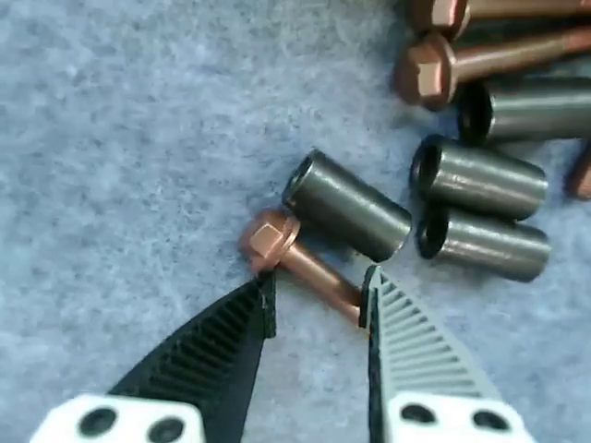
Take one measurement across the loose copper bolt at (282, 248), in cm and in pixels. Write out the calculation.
Physical size ≈ 3.5 cm
Edges: (245, 230), (351, 282)
Size in pixels = √((351 − 245)² + (282 − 230)²) = 118 px
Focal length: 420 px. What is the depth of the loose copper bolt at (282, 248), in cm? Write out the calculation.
Depth = focal length × physical size / size in pixels = 420 × 3.5 / 118 = 12.5 cm
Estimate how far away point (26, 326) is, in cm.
11.5
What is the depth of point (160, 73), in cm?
10.3
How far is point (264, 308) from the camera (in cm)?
11.3
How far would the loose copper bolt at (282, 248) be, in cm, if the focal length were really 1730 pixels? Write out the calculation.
Depth = focal length × physical size / size in pixels = 1730 × 3.5 / 118 = 51.3 cm
